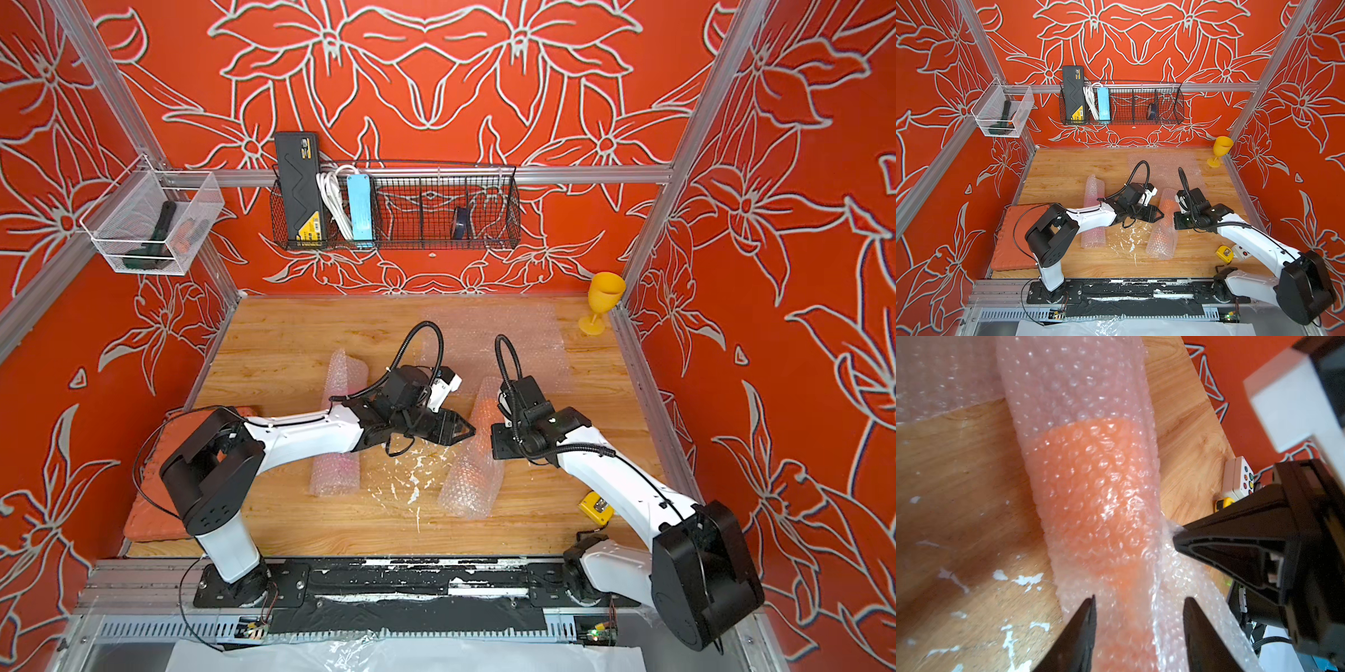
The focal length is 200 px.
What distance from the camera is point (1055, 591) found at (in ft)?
0.55

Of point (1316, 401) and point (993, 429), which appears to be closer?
point (1316, 401)

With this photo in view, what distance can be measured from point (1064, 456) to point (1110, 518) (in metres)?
0.05

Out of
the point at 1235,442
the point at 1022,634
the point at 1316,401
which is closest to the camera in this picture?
the point at 1316,401

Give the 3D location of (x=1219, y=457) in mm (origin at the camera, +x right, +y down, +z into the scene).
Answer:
(204, -90, 387)

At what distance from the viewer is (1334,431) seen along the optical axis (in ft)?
0.22

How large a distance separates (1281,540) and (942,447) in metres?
0.23

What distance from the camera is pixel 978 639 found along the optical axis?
13.8 centimetres

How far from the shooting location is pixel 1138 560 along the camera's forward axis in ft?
0.45

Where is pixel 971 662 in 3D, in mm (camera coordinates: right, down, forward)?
(-91, 91, 134)

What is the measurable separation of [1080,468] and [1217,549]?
0.402 feet

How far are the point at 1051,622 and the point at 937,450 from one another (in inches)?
5.47

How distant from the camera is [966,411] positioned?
153 mm

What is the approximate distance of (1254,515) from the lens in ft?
0.40

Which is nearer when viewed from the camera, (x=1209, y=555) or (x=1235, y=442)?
(x=1209, y=555)

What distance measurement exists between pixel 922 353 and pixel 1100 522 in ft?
0.53

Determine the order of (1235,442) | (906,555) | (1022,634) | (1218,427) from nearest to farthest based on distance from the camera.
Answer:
1. (906,555)
2. (1022,634)
3. (1218,427)
4. (1235,442)

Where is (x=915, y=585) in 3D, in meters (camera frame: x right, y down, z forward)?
(-0.116, 0.044, 0.126)

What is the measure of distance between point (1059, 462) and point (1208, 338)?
0.51m

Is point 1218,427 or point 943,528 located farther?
point 1218,427

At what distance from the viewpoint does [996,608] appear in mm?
145

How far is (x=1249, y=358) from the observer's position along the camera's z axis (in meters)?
0.40

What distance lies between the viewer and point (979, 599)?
0.462 feet
